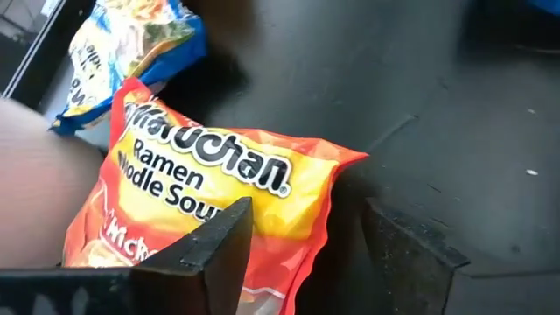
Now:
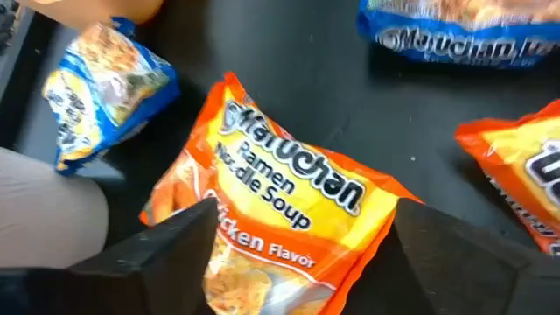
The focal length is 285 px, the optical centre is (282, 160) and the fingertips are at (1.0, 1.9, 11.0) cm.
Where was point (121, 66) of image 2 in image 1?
[143, 14]
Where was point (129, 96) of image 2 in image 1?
[144, 50]
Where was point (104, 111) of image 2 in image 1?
[116, 66]
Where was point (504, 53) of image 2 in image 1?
out of view
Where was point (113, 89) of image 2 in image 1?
[128, 40]
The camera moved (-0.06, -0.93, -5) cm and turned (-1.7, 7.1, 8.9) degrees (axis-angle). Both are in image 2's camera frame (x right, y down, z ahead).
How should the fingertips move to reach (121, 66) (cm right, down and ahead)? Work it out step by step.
Same point in image 1: (143, 14)
Lens distortion: small
Corrected for the turn = (143, 14) rotated by (1.7, -7.1, -8.9) degrees = (69, 20)
Shift in x = 69 - 121 = -52 px
Pixels from centre = 69 - 282 = -213 px
Depth = (focal length * move right - pixels from centre * move ahead) / shift = (285 * (-0.06) - (-213) * (-5)) / (-52) = (-17.1 - 1065) / (-52) = -1082.1 / (-52) = 20.8 cm
Right of the camera: about -11.9 cm
Down from the camera: about -7.0 cm
From the fingertips = (right, down, depth) - fingertips = (-11.9, -7.0, 20.8) - (1.0, 1.9, 11.0) = (-12.9, -8.9, 9.8) cm
Is that point where the fingertips would close? no
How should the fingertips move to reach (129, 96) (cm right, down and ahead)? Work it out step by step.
Same point in image 1: (144, 50)
Lens distortion: small
Corrected for the turn = (144, 50) rotated by (1.7, -7.1, -8.9) degrees = (78, 59)
Shift in x = 78 - 129 = -51 px
Pixels from centre = 78 - 282 = -204 px
Depth = (focal length * move right - pixels from centre * move ahead) / shift = (285 * (-0.06) - (-204) * (-5)) / (-51) = (-17.1 - 1020) / (-51) = -1037.1 / (-51) = 20.3 cm
Right of the camera = (x - centre x) * depth / focal length = (129 - 282) * 20.3 / 285 = -10.9 cm
Down from the camera = (y - centre y) * depth / focal length = (96 - 160) * 20.3 / 285 = -4.6 cm
From the fingertips = (right, down, depth) - fingertips = (-10.9, -4.6, 20.3) - (1.0, 1.9, 11.0) = (-11.9, -6.5, 9.3) cm
Is that point where the fingertips would close? no
